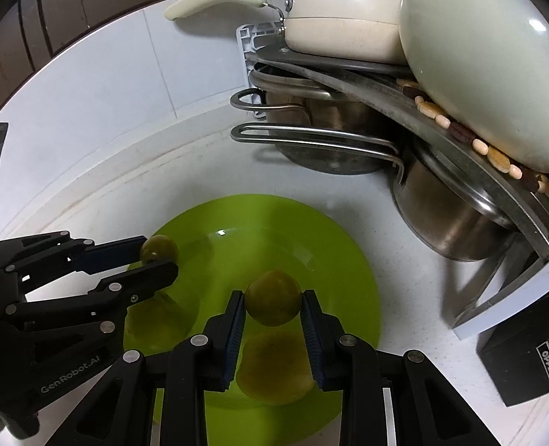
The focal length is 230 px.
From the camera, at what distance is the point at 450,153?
3.65 inches

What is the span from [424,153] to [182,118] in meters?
0.33

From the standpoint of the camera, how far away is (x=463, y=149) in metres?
0.09

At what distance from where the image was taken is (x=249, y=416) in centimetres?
11.3

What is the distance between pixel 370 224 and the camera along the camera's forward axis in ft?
0.70

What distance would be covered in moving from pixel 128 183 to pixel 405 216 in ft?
1.22

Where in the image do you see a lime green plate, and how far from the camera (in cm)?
[337, 247], 18.2 cm

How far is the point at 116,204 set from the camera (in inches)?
10.96

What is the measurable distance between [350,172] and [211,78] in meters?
0.25

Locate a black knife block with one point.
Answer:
[528, 355]

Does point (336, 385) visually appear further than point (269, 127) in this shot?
No

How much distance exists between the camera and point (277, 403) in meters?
0.10

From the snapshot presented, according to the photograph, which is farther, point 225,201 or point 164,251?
point 225,201

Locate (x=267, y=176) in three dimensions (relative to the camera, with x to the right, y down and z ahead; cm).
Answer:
(-0.8, -5.6, 27.3)

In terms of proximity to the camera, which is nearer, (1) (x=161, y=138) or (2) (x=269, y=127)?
(2) (x=269, y=127)

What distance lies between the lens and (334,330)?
0.08m

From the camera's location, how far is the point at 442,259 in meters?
0.18

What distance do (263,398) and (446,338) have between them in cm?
15.4

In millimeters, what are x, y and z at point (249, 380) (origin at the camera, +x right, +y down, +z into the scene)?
(-14, 87, 106)
